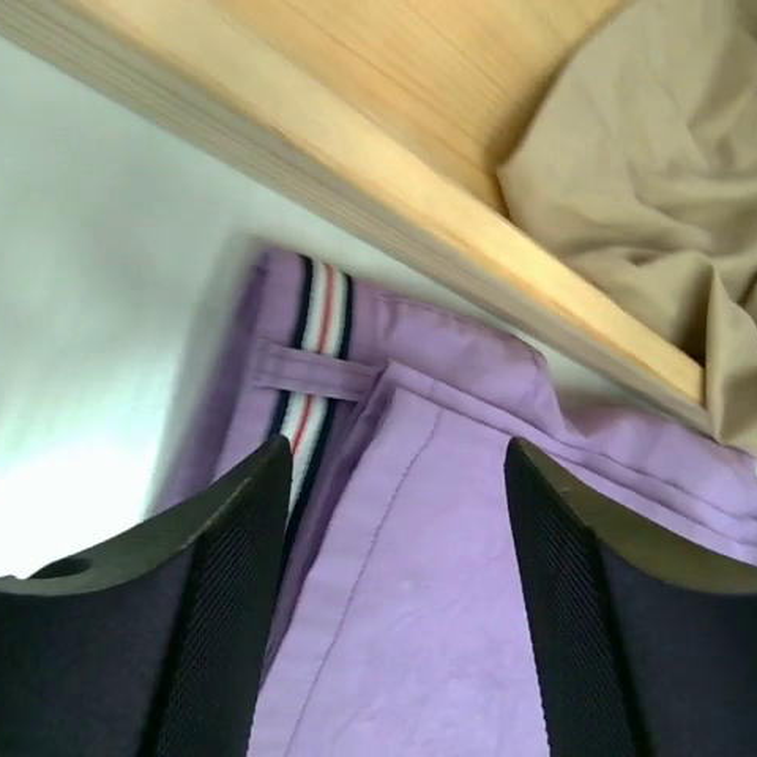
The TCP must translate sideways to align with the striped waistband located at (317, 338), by 23 millimetres to the left.
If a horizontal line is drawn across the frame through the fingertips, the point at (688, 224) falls above it.
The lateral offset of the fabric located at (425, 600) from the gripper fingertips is 9 millimetres to the right.
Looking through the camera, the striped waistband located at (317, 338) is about 181 millimetres away.
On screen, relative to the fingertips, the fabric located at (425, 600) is lower.
